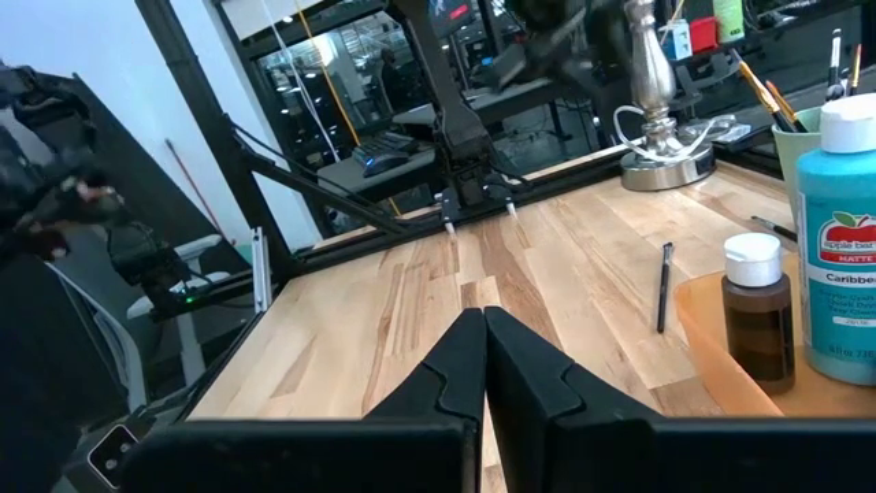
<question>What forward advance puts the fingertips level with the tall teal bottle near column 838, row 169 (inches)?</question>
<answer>I'd say 4.8 inches.</answer>
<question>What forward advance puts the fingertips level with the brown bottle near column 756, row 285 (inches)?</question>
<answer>I'd say 5.0 inches.</answer>
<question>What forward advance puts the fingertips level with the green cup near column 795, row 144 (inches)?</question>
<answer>I'd say 10.7 inches.</answer>
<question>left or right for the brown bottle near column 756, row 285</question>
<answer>Right!</answer>
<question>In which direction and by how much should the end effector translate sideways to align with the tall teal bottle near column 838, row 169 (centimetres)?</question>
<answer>18.2 centimetres right, roughly.</answer>
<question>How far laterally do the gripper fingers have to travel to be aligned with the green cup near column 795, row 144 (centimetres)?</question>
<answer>27.4 centimetres right to line up with the green cup near column 795, row 144.</answer>
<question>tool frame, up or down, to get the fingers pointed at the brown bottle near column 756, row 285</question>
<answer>To aim directly at the brown bottle near column 756, row 285, the end effector must shift, in its own frame, down.</answer>
